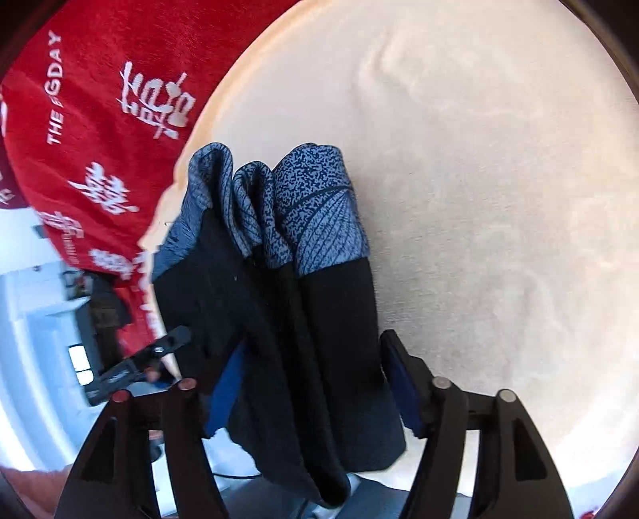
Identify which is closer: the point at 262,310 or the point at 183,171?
the point at 262,310

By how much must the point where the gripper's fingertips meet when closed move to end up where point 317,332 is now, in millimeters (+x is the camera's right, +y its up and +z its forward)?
(0, 12, -30)

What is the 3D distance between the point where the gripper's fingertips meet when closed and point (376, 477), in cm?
16.9

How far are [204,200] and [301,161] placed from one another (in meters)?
0.048

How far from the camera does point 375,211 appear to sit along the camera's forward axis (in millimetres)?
128

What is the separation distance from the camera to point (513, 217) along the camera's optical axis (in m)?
0.079

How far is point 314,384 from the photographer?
0.325 ft

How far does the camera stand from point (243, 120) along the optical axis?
0.234m

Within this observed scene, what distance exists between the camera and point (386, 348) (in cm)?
10.0

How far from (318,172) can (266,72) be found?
0.694 feet

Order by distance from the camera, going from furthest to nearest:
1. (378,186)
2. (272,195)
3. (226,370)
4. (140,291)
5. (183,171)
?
(140,291) > (183,171) > (378,186) > (272,195) > (226,370)

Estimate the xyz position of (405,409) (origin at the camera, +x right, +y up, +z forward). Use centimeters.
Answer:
(3.4, -5.1, 7.7)

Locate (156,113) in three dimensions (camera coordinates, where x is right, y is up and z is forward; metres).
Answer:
(-0.234, 0.236, 0.250)

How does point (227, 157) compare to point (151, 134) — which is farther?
point (151, 134)

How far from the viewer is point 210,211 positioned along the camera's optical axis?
0.101 meters

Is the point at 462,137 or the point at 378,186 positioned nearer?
the point at 462,137

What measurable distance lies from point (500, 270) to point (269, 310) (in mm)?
103

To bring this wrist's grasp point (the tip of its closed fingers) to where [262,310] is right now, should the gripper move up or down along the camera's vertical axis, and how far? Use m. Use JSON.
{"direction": "up", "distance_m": 0.021}

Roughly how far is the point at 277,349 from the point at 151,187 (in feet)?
1.808

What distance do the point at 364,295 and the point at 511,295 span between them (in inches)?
2.70

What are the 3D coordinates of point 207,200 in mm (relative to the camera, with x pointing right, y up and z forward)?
(-49, 33, 101)

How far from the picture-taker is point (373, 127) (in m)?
0.126

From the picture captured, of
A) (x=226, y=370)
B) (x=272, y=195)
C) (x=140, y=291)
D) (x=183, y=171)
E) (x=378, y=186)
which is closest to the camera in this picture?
(x=226, y=370)

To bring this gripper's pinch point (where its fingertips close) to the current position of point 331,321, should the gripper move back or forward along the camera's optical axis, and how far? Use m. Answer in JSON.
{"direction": "back", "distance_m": 0.029}

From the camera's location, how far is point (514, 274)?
81 millimetres

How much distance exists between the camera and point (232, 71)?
0.224 metres

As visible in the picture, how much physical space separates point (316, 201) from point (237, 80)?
0.902 ft
